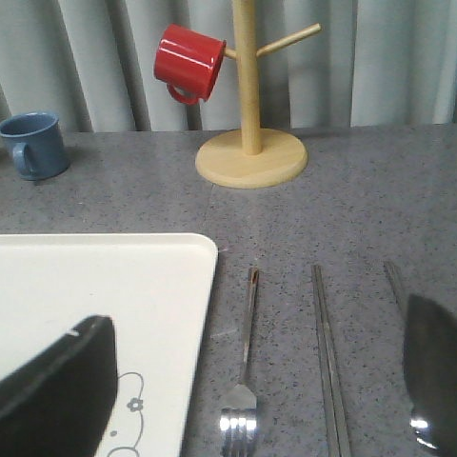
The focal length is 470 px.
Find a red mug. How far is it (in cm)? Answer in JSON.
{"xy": [188, 56], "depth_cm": 51.7}
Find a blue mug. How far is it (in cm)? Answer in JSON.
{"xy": [31, 135], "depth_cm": 57.6}
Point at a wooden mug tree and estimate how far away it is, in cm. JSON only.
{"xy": [249, 157], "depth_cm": 61.0}
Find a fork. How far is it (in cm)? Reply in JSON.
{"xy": [239, 404], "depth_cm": 32.8}
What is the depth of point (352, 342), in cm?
37.4
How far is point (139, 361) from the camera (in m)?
0.370
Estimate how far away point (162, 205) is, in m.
0.550
